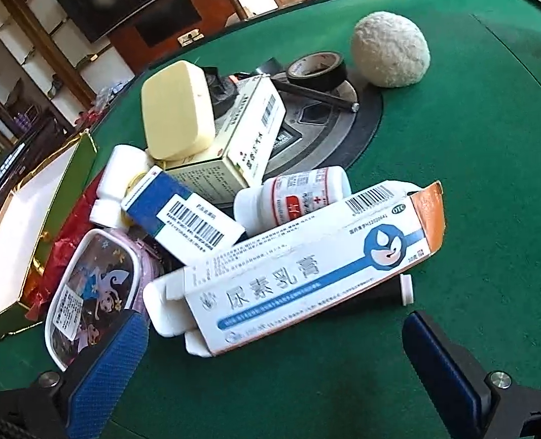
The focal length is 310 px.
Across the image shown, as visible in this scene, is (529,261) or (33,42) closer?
(529,261)

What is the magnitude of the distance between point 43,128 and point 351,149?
190.5 centimetres

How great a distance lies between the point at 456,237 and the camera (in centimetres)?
13.6

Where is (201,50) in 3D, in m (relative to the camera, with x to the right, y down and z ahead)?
(-0.134, -0.329, 0.537)

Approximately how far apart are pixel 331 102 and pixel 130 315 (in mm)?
213

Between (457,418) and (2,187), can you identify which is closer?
(457,418)

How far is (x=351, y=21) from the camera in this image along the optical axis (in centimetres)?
34.0

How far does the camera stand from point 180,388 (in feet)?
0.50

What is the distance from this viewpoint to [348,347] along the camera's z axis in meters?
0.13

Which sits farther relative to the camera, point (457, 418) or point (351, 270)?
point (351, 270)

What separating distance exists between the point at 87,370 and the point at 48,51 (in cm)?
298.6

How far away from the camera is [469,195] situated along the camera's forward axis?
0.14 m

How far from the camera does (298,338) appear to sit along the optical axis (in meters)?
0.14

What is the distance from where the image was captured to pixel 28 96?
7.414 feet

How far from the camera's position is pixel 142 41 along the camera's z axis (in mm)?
2004

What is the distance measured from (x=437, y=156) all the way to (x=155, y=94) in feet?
0.60

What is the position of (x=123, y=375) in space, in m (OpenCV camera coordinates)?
(-0.047, 0.049, 0.082)

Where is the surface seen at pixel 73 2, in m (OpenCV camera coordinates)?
(-1.481, -1.648, 1.583)

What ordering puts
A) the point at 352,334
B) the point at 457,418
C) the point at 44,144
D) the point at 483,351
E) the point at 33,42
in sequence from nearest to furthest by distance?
the point at 457,418, the point at 483,351, the point at 352,334, the point at 44,144, the point at 33,42

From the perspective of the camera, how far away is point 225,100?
8.27 inches

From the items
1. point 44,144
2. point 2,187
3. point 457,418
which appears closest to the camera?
point 457,418

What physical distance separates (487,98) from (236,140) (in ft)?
0.60

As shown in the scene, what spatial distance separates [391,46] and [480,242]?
15.1cm
